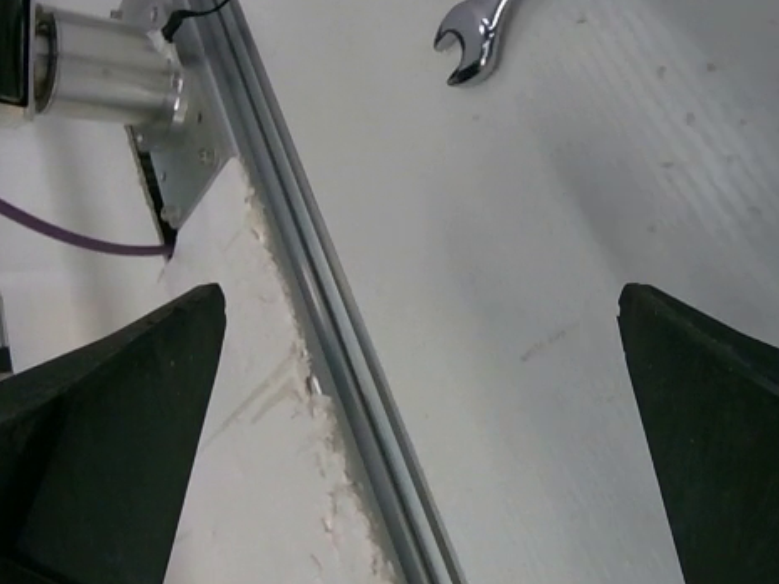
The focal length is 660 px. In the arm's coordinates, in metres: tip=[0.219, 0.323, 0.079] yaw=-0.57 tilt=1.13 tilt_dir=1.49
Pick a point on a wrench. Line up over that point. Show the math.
Wrench: at (476, 20)
Going straight down, the gripper lands at: (619, 284)
Gap right in the image: about -0.055 m
Gap up in the image: about 0.100 m
Image right, in the arm's axes = (cos(yaw), sin(yaw)) = (cos(-0.57), sin(-0.57)) = (0.842, -0.540)
Image up, in the arm's axes = (-sin(yaw), cos(yaw)) = (0.540, 0.842)
Move = gap right * image right + gap up * image up = -0.055 * (0.842, -0.540) + 0.100 * (0.540, 0.842) = (0.008, 0.114) m
New position = tip + move = (0.219, 0.323) + (0.008, 0.114) = (0.227, 0.437) m
Distance to move = sqrt(0.008^2 + 0.114^2) = 0.114 m
Already lined up (within 0.02 m)? 0.114 >= 0.02, so no
